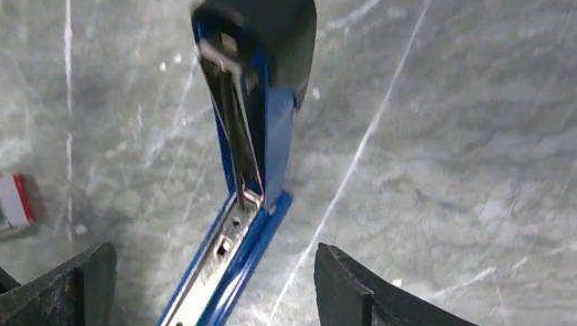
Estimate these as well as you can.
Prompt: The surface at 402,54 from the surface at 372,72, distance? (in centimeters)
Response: 1.6 centimeters

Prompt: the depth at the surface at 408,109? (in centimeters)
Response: 25.1 centimeters

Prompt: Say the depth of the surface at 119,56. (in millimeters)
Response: 290 millimeters

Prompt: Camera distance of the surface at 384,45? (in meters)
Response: 0.252 meters

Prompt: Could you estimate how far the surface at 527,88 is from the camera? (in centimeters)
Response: 23.8 centimeters

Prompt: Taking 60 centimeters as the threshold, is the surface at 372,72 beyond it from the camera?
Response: no

